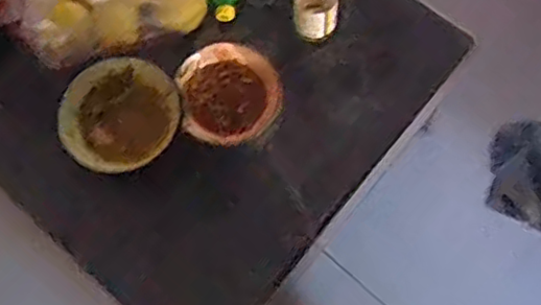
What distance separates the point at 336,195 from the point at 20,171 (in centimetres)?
54.3

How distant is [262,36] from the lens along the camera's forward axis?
109.1 centimetres

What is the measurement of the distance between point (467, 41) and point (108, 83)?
22.73 inches

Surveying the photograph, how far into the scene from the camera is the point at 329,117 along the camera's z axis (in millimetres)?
1116

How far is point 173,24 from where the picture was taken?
1078 mm

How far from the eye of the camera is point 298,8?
1.030 metres

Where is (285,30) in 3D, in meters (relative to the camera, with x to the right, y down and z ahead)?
(0.024, -0.201, 1.085)

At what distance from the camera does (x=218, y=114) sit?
105.6 cm

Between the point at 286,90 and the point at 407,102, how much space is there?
0.201 m

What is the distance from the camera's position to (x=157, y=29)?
1.073 m

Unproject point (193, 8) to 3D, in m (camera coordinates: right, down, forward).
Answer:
(-0.126, -0.235, 1.072)

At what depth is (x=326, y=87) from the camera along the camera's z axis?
110.5 centimetres

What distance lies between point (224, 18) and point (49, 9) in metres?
0.286

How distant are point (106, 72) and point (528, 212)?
2.161 ft

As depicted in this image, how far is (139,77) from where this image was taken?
1028 mm

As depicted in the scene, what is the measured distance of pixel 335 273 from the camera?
1.363m

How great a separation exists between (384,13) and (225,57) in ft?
0.915

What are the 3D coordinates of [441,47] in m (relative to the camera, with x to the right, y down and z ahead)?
(0.279, -0.173, 1.086)
